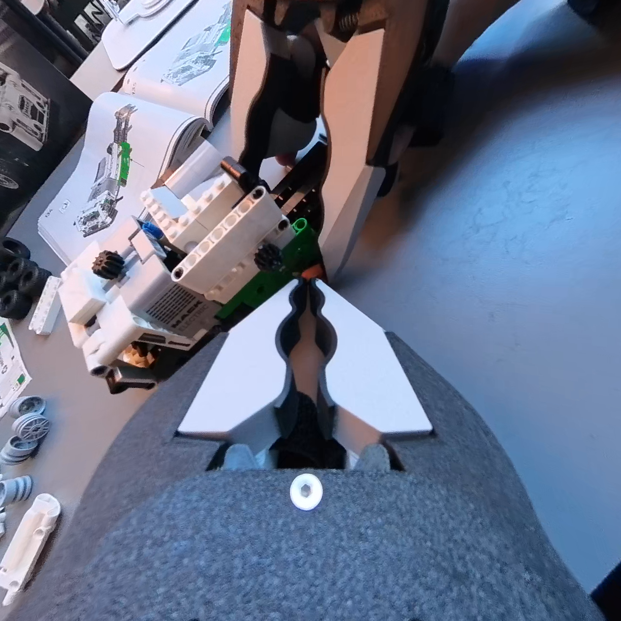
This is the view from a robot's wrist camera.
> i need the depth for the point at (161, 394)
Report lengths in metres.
0.073 m.
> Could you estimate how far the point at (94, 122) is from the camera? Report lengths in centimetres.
29.6 cm.
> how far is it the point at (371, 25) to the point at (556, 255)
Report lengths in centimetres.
12.3 cm.
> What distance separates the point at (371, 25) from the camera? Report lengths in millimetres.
90 mm.
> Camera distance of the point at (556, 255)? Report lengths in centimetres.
12.1 cm.
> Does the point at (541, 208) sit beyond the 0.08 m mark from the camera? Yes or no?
Yes.
